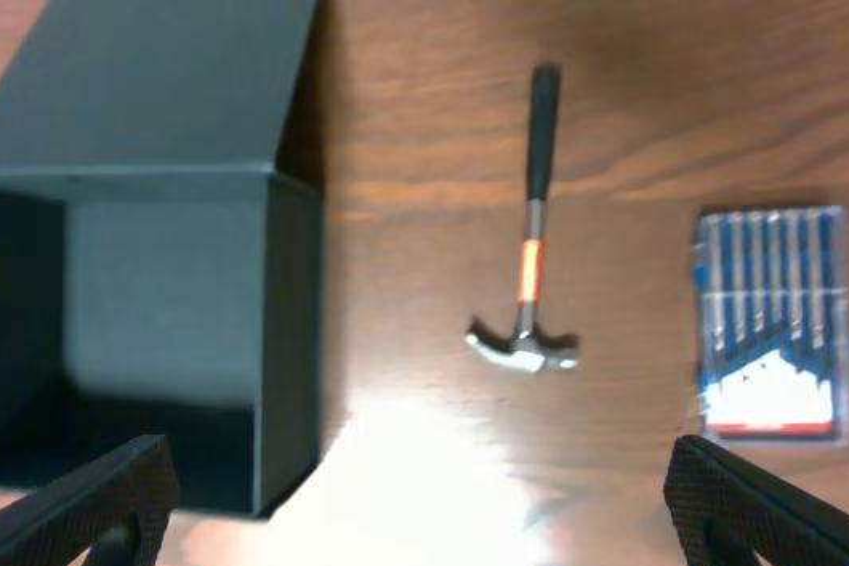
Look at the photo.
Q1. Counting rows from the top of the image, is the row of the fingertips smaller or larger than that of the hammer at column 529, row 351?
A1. larger

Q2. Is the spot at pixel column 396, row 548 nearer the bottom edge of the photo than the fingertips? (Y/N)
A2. Y

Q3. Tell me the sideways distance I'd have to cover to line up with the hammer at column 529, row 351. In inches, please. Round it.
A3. right: 3 in

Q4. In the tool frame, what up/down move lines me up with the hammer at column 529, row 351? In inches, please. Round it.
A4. down: 4 in

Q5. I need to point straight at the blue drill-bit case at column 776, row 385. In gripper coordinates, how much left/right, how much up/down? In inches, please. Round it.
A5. right: 8 in, then down: 4 in

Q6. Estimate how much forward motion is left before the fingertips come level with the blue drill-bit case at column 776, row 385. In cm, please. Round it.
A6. ~17 cm

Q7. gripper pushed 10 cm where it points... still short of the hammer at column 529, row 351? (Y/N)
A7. Y

